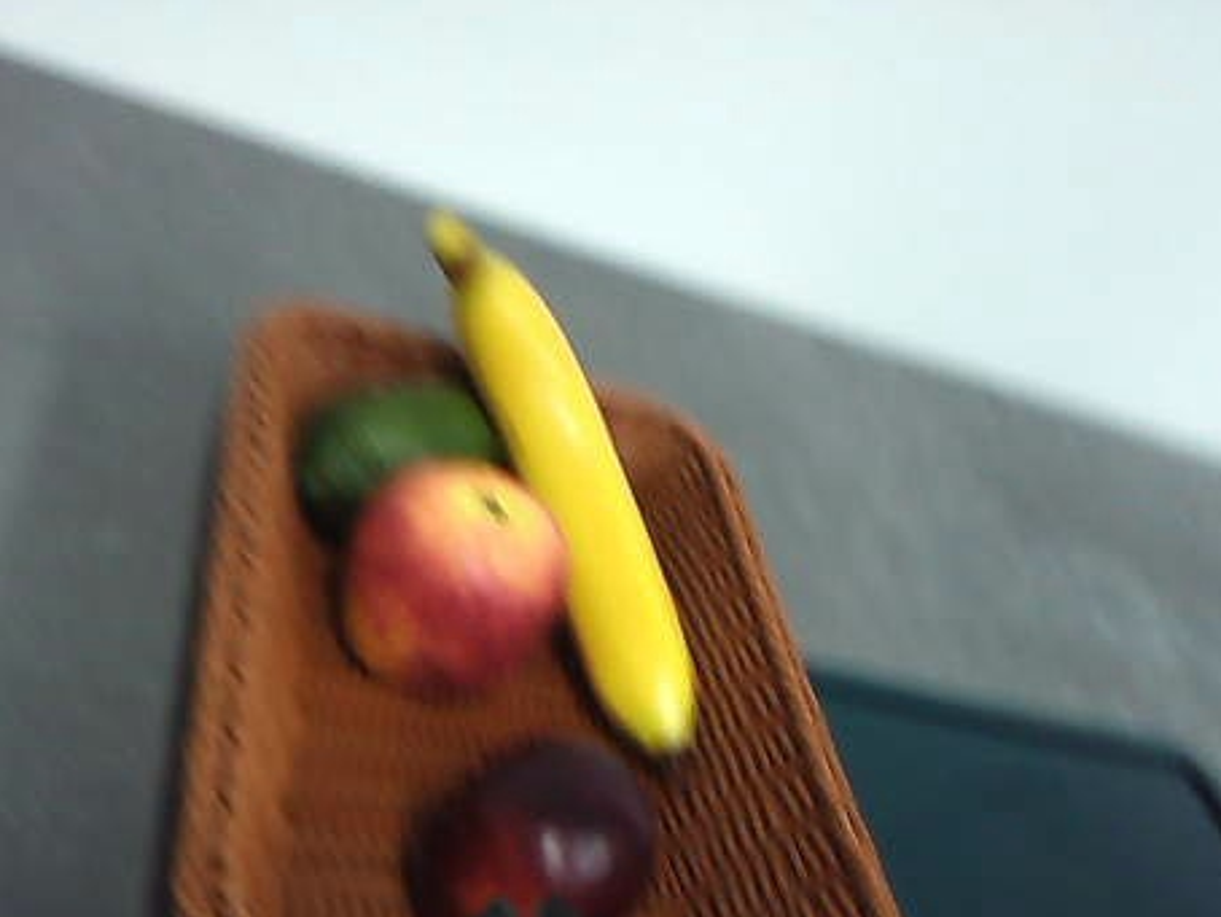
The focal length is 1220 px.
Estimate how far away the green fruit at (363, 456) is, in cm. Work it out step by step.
Real size ≈ 7.1 cm
Opposite edges: (300, 484), (480, 406)
Apparent size = √((480 − 300)² + (484 − 406)²) = 196 px
Distance from the camera = focal length × real size ÷ apparent size = 1220 × 7.1 ÷ 196 = 44.2 cm
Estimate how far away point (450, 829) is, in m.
0.32
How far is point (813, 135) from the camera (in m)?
0.71
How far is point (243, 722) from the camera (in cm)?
29.9
